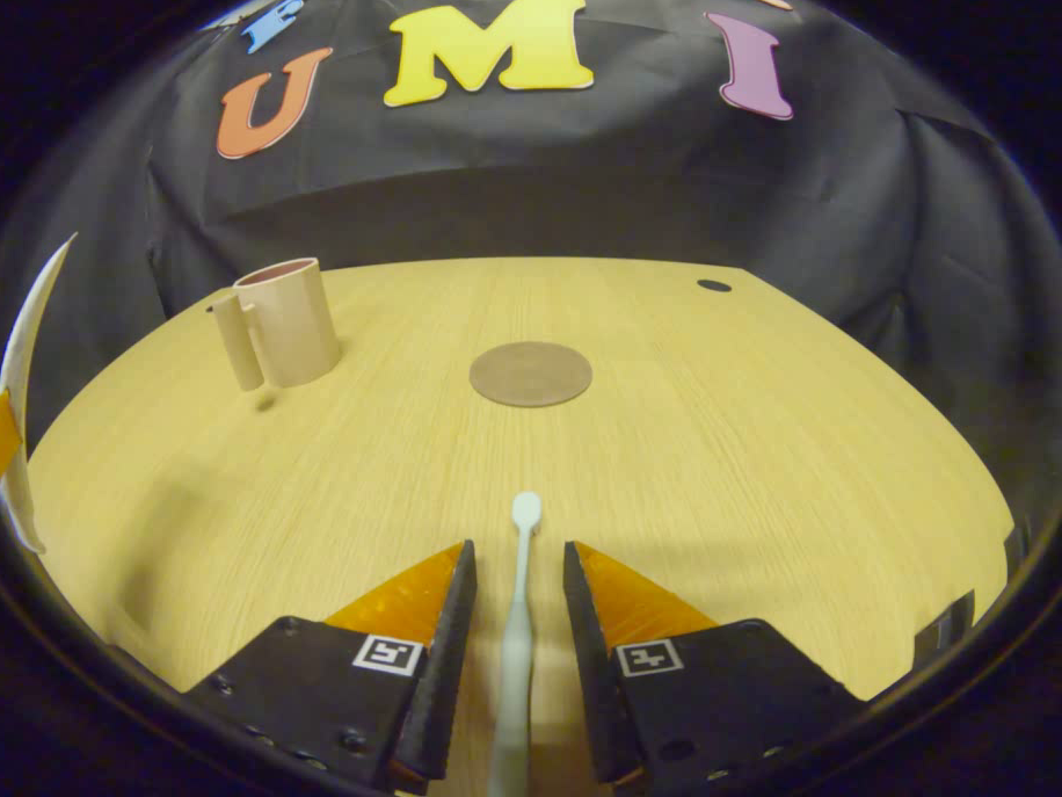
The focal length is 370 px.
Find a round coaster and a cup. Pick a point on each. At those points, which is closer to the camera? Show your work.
Round coaster: at (530, 374), depth ≈ 30.1 cm
Cup: at (289, 319), depth ≈ 26.5 cm
Compare the depths: 26.5 < 30.1
Answer: cup
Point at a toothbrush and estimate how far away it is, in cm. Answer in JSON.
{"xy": [517, 611], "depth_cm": 12.8}
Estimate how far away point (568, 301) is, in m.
0.449
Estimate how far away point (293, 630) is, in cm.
6.4
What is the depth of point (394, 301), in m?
0.471
